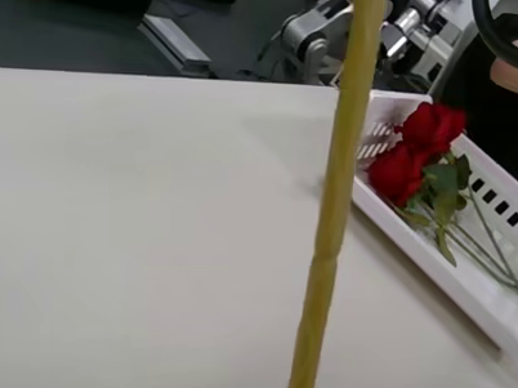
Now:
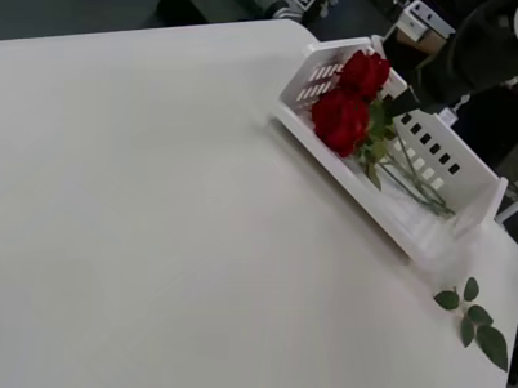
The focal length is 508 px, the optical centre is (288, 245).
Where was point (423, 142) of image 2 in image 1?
[499, 212]
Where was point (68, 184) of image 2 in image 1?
[51, 236]
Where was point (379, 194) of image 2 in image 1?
[455, 270]
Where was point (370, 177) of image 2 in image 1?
[441, 250]
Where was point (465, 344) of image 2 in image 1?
out of view
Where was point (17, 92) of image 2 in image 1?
[3, 122]
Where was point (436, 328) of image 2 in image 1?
out of view
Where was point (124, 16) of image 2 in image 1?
hidden
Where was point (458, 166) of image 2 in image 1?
out of view
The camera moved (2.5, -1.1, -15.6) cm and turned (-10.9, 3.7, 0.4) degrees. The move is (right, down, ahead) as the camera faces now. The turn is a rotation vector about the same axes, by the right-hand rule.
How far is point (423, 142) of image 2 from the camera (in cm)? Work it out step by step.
In image 1: (499, 212)
Lens distortion: small
Corrected for the turn = (499, 212) rotated by (10.9, -3.7, -0.4) degrees = (467, 113)
Disparity in x = 467 - 423 = 44 px
Pixels from centre = 467 - 288 = 179 px
Depth = (focal length × move right - pixels from centre × move ahead) / disparity = (508 × 2.5 - 179 × (-15.6)) / 44 = (1270 - (-2792.4)) / 44 = 4062.4 / 44 = 92.3 cm
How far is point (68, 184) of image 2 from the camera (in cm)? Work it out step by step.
In image 1: (51, 236)
Lens distortion: small
Corrected for the turn = (51, 236) rotated by (10.9, -3.7, -0.4) degrees = (3, 138)
Disparity in x = 3 - 68 = -65 px
Pixels from centre = 3 - 288 = -285 px
Depth = (focal length × move right - pixels from centre × move ahead) / disparity = (508 × 2.5 - (-285) × (-15.6)) / (-65) = (1270 - 4446) / (-65) = -3176 / (-65) = 48.9 cm
